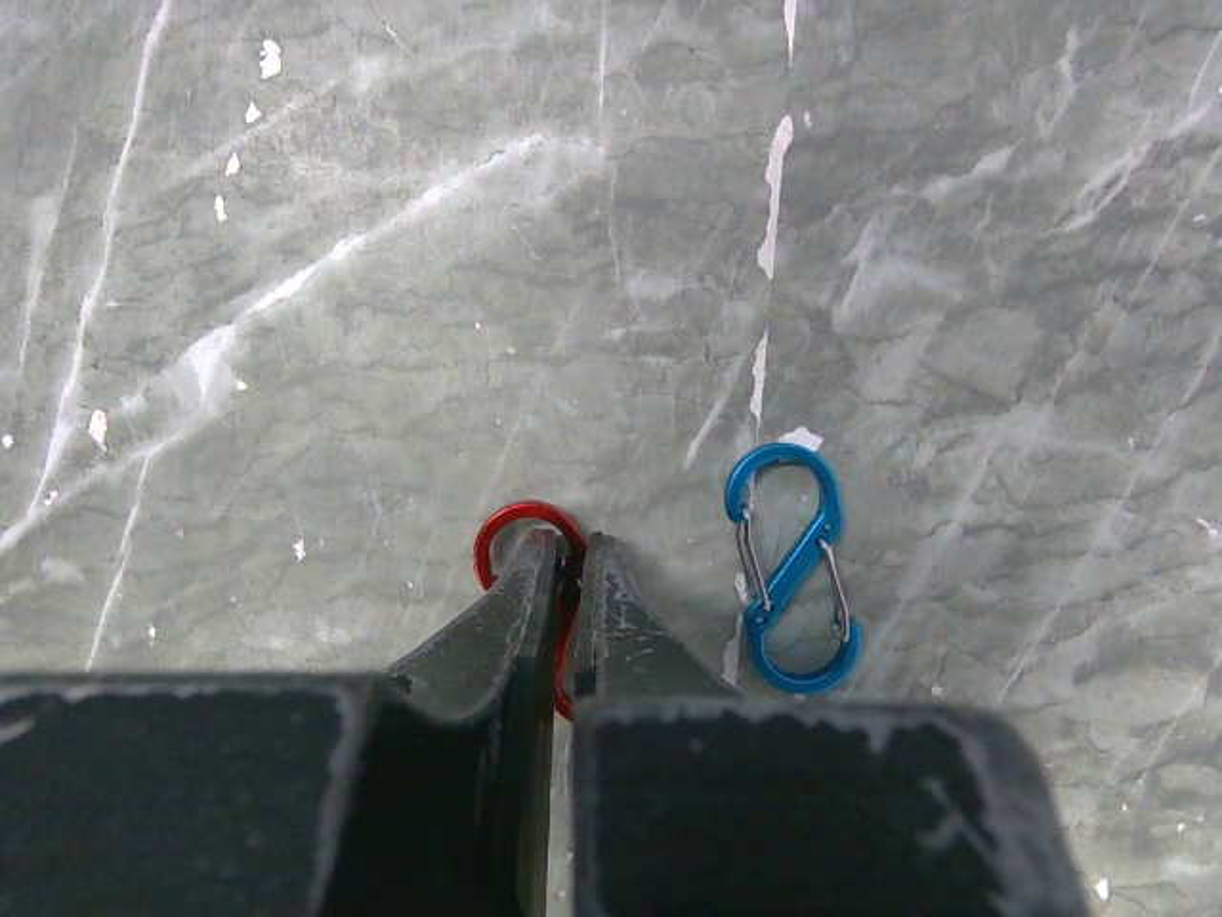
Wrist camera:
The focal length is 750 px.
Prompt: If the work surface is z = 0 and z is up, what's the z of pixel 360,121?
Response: 0.0 centimeters

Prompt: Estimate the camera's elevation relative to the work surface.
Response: 15.2 centimeters

